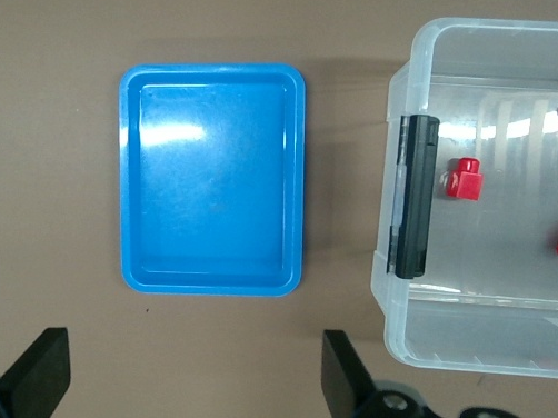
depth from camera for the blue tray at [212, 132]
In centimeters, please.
around 64.3 centimeters
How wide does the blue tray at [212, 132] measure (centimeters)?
around 26.5 centimeters
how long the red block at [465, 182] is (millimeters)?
around 57 millimeters
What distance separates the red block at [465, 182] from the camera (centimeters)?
around 59.2 centimeters
